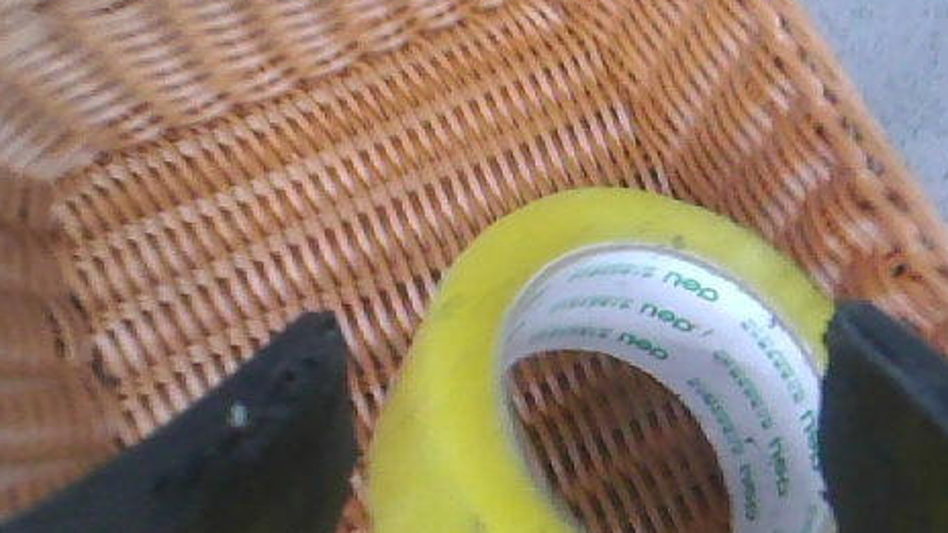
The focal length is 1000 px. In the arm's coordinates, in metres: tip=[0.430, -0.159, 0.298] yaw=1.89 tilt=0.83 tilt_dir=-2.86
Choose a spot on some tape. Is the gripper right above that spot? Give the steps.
Tape: pixel (642, 278)
Spot straight below the gripper: (544, 517)
Offset right in the picture: about 0.021 m
Offset up in the picture: about 0.055 m
Picture right, in the arm's axes = (cos(yaw), sin(yaw)) = (cos(1.89), sin(1.89)) = (-0.314, 0.949)
Picture up, in the arm's axes = (-sin(yaw), cos(yaw)) = (-0.949, -0.314)
Move = offset right * picture right + offset up * picture up = 0.021 * (-0.314, 0.949) + 0.055 * (-0.949, -0.314) = (-0.059, 0.003) m
Target = tip + move = (0.430, -0.159) + (-0.059, 0.003) = (0.371, -0.156) m
Distance to move = sqrt((-0.059)^2 + 0.003^2) = 0.059 m
Lined up (within 0.02 m)? 0.059 >= 0.02, so no
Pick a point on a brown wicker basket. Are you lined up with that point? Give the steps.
Brown wicker basket: pixel (223, 111)
Spot straight below the gripper: (544, 517)
Offset right in the picture: about -0.096 m
Offset up in the picture: about 0.119 m
Picture right, in the arm's axes = (cos(yaw), sin(yaw)) = (cos(1.89), sin(1.89)) = (-0.314, 0.949)
Picture up, in the arm's axes = (-sin(yaw), cos(yaw)) = (-0.949, -0.314)
Move = offset right * picture right + offset up * picture up = -0.096 * (-0.314, 0.949) + 0.119 * (-0.949, -0.314) = (-0.083, -0.128) m
Target = tip + move = (0.430, -0.159) + (-0.083, -0.128) = (0.347, -0.287) m
Distance to move = sqrt((-0.083)^2 + (-0.128)^2) = 0.153 m
Lined up (within 0.02 m)? 0.153 >= 0.02, so no
